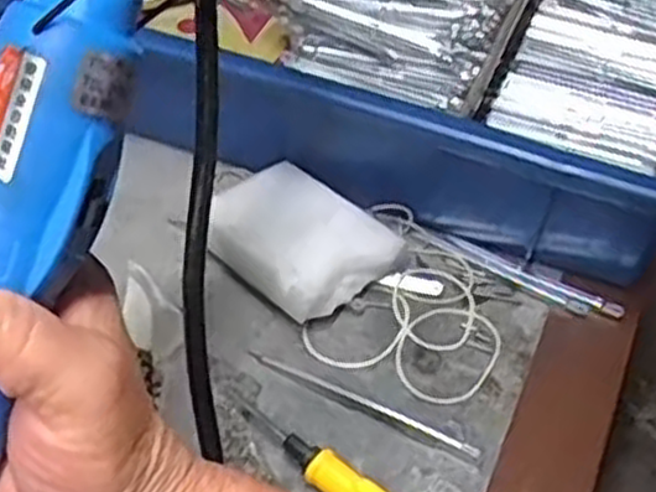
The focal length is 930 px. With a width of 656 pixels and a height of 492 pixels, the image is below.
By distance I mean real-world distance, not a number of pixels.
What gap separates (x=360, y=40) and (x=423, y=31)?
3.6 cm

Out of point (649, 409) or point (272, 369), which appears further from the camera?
point (649, 409)

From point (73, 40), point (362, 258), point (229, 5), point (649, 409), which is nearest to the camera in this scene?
point (73, 40)

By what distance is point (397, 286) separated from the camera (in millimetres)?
439

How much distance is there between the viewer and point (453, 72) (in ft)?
1.684

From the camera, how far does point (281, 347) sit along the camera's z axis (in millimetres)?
414

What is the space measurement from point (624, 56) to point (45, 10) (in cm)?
34.4

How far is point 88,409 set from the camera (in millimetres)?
226

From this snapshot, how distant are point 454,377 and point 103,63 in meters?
0.241

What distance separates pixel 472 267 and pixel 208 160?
7.75 inches

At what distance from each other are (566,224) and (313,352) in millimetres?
130

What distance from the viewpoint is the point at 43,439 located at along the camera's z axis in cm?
22.9

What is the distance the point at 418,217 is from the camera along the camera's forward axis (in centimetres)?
46.8

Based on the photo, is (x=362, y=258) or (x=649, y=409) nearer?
(x=362, y=258)

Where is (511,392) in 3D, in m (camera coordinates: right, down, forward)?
(0.079, 0.063, 0.404)

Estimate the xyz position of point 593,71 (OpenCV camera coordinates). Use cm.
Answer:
(13.3, -8.7, 46.8)

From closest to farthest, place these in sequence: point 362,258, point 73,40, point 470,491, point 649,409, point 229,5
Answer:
point 73,40 → point 470,491 → point 362,258 → point 229,5 → point 649,409

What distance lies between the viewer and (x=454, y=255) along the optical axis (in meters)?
0.454

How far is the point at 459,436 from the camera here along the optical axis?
388 mm

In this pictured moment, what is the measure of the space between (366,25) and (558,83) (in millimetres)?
112

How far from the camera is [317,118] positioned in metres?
0.433

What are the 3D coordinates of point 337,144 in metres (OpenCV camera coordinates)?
(0.004, -0.048, 0.444)

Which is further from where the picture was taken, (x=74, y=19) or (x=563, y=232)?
(x=563, y=232)
